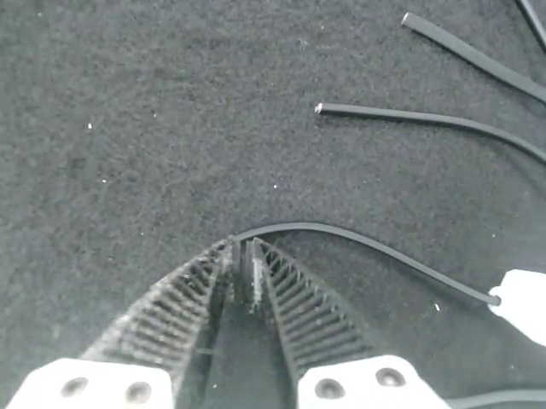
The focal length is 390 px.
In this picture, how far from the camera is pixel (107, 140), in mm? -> 131 millimeters
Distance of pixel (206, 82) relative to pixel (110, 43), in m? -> 0.034 meters
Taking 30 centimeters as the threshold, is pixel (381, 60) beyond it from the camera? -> No
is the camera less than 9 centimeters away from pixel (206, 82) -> No
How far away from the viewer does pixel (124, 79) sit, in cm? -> 13.2 centimeters
